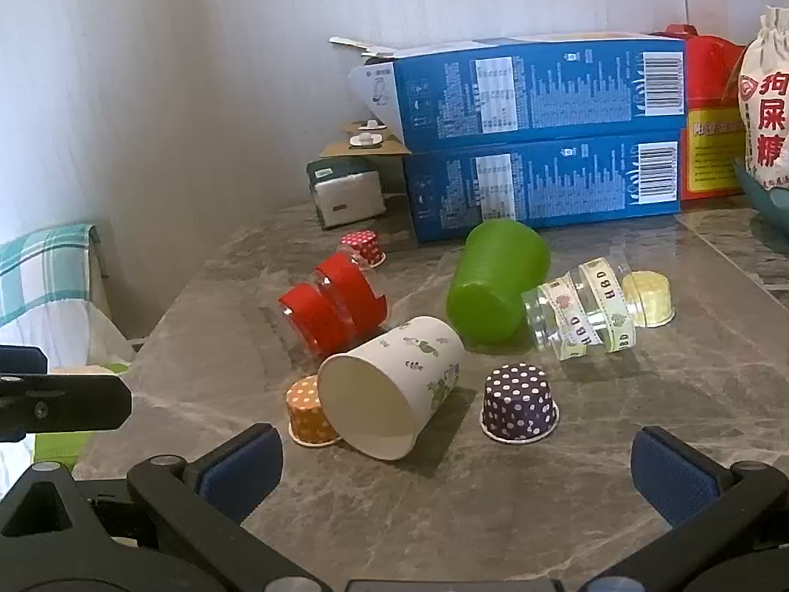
> Planning a pinch grasp: is the white paper cup @ (380,391) narrower than the 40 mm finger gap?
no
> Sanity check: how long is the white paper cup @ (380,391) really (millimetres)? Reply in plain English.
I'd guess 89 mm.
> Estimate the distance between the camera and the green plastic cup @ (507,258). Report lengths in millimetres. Reply in plain English.
Looks like 412 mm.
> Distance, the green plastic cup @ (507,258) to the white paper cup @ (380,391) (millimetres)? Reply in plain English.
I get 161 mm.
